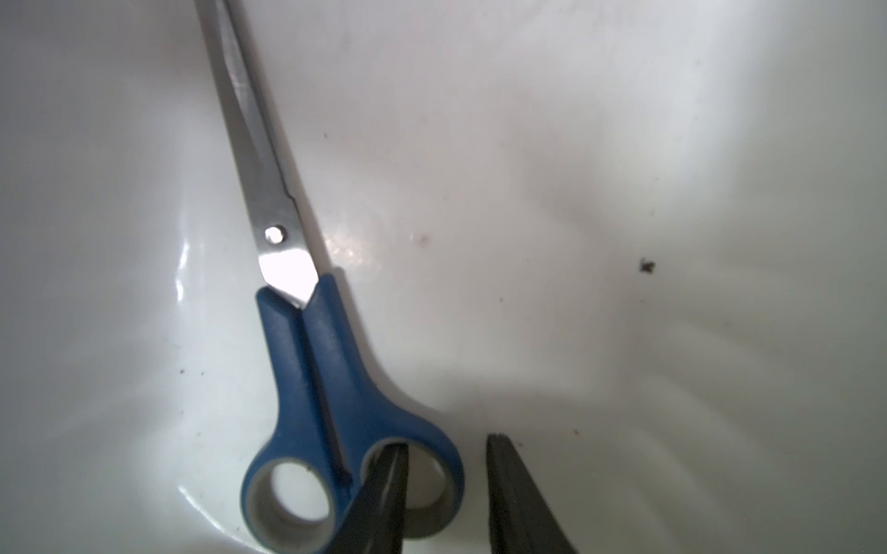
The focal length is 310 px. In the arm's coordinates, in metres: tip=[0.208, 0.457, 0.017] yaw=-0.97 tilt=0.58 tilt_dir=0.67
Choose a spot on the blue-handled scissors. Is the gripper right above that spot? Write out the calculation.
Blue-handled scissors: at (337, 418)
Spot straight below the gripper: (443, 453)
Error right in the picture ≈ -0.032 m
Error up in the picture ≈ 0.010 m
Picture right, in the arm's axes = (cos(yaw), sin(yaw)) = (cos(-0.97), sin(-0.97)) = (0.565, -0.825)
Picture up, in the arm's axes = (-sin(yaw), cos(yaw)) = (0.825, 0.565)
Move = error right × picture right + error up × picture up = -0.032 × (0.565, -0.825) + 0.010 × (0.825, 0.565) = (-0.010, 0.032) m
New position = tip + move = (0.208, 0.457) + (-0.010, 0.032) = (0.198, 0.489) m
Length of the move = √((-0.010)² + 0.032²) = 0.034 m
Lined up (within 0.02 m)? 0.034 ≥ 0.02, so no
